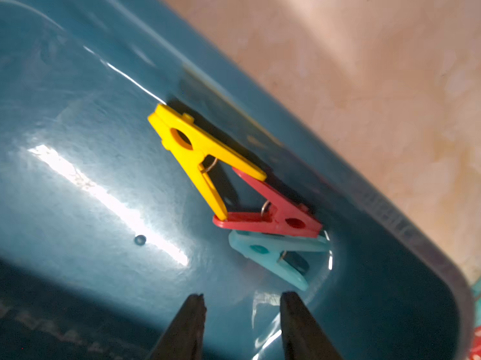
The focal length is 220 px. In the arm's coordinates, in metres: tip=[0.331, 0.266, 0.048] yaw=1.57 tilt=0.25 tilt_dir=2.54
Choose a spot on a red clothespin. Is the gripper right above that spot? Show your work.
Red clothespin: at (286, 219)
Spot straight below the gripper: (231, 264)
Gap right in the picture ≈ 0.028 m
Gap up in the picture ≈ 0.030 m
Picture right, in the arm's axes = (cos(yaw), sin(yaw)) = (cos(1.57), sin(1.57)) = (0.001, 1.000)
Picture up, in the arm's axes = (-sin(yaw), cos(yaw)) = (-1.000, 0.001)
Move = gap right · picture right + gap up · picture up = 0.028 · (0.001, 1.000) + 0.030 · (-1.000, 0.001) = (-0.030, 0.028) m
Target = tip + move = (0.331, 0.266) + (-0.030, 0.028) = (0.301, 0.294) m
Length of the move = √((-0.030)² + 0.028²) = 0.041 m
Lined up (within 0.02 m)? 0.041 ≥ 0.02, so no
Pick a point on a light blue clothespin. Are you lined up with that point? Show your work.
Light blue clothespin: at (264, 249)
Spot straight below the gripper: (231, 264)
Gap right in the picture ≈ 0.019 m
Gap up in the picture ≈ 0.011 m
Picture right, in the arm's axes = (cos(yaw), sin(yaw)) = (cos(1.57), sin(1.57)) = (0.001, 1.000)
Picture up, in the arm's axes = (-sin(yaw), cos(yaw)) = (-1.000, 0.001)
Move = gap right · picture right + gap up · picture up = 0.019 · (0.001, 1.000) + 0.011 · (-1.000, 0.001) = (-0.011, 0.019) m
Target = tip + move = (0.331, 0.266) + (-0.011, 0.019) = (0.320, 0.285) m
Length of the move = √((-0.011)² + 0.019²) = 0.022 m
Lined up (within 0.02 m)? 0.022 ≥ 0.02, so no
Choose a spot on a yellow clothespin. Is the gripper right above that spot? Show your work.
Yellow clothespin: at (191, 151)
Spot straight below the gripper: (231, 264)
Gap right in the picture ≈ -0.019 m
Gap up in the picture ≈ 0.063 m
Picture right, in the arm's axes = (cos(yaw), sin(yaw)) = (cos(1.57), sin(1.57)) = (0.001, 1.000)
Picture up, in the arm's axes = (-sin(yaw), cos(yaw)) = (-1.000, 0.001)
Move = gap right · picture right + gap up · picture up = -0.019 · (0.001, 1.000) + 0.063 · (-1.000, 0.001) = (-0.063, -0.019) m
Target = tip + move = (0.331, 0.266) + (-0.063, -0.019) = (0.268, 0.247) m
Length of the move = √((-0.063)² + (-0.019)²) = 0.066 m
Lined up (within 0.02 m)? 0.066 ≥ 0.02, so no
